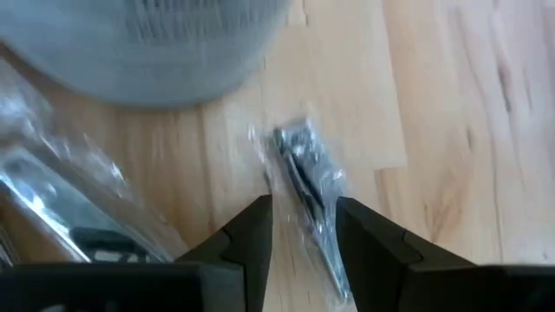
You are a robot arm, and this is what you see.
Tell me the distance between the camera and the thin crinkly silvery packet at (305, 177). 12 centimetres
